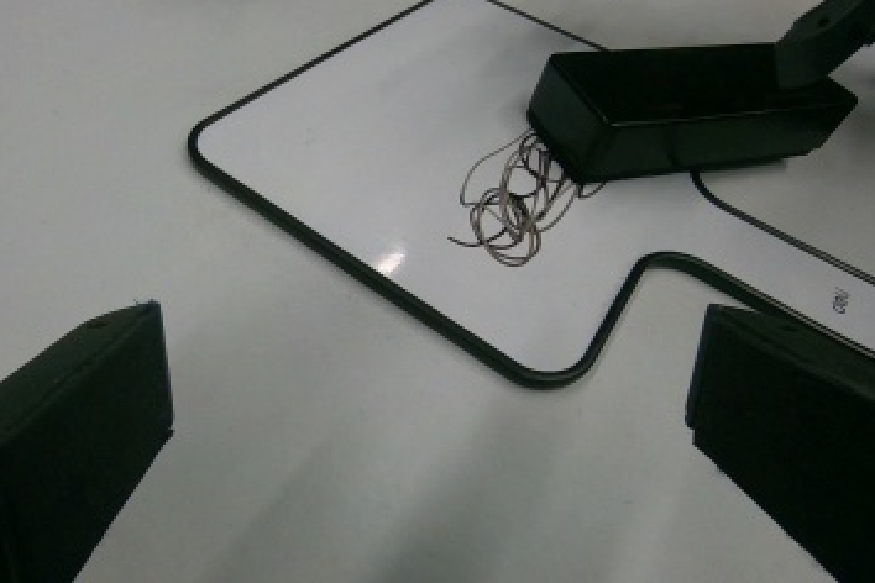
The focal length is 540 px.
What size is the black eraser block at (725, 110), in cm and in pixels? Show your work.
Actual span ≈ 12.7 cm
Endpoints: (530, 119), (853, 105)
Span in pixels = √((853 - 530)² + (119 - 105)²) = 323 px
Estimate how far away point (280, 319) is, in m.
0.160
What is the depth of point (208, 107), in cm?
21.6
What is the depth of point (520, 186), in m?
0.204
